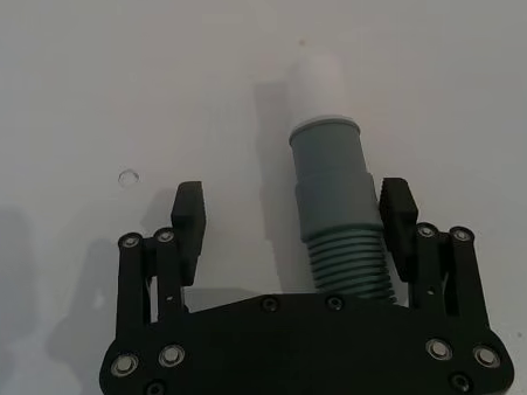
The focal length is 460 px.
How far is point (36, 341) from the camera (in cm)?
15.2
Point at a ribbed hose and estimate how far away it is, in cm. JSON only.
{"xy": [348, 258], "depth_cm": 15.0}
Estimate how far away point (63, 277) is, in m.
0.163
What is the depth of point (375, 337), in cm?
10.8
